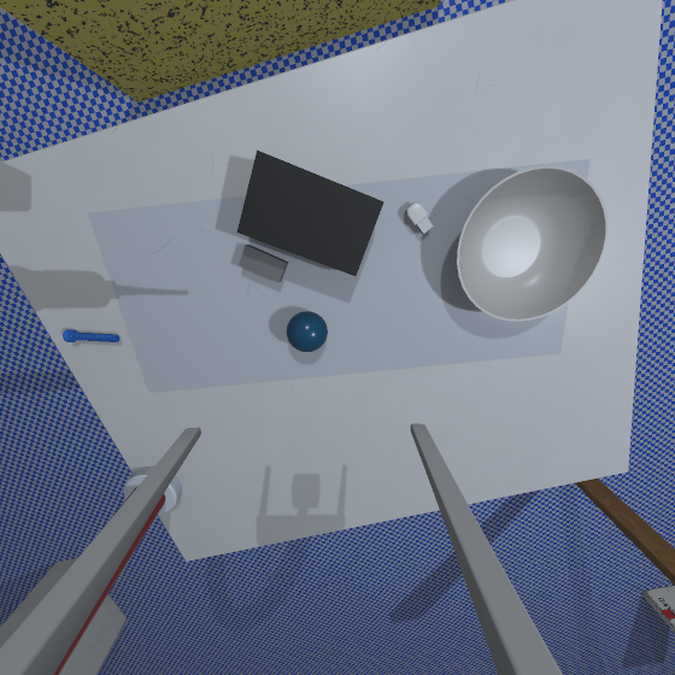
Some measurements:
Question: remaining TCP advance to the bolt at pixel (x=88, y=336), in centimeters?
Answer: 28.1

Question: The block at pixel (x=263, y=263): offset from the fingertips, in the hand frame, in centimeters?
Answer: 7.8 left / 5.2 up / 27.5 forward

Question: Based on the wrist camera image, which vertical direction must the end effector shift to point directly at the box at pixel (x=307, y=213)?
Answer: up

Question: Determine the axial distance between the fingertips and the plug at pixel (x=418, y=217). In centimeters, please.
Answer: 28.1

Question: How far in the gripper's pointing direction does the bowl at pixel (x=532, y=242) lie beyond the fingertips, in centimeters?
Answer: 29.2

Question: am I lined up on the ball at pixel (x=306, y=332) to within 2cm
Answer: Nope.

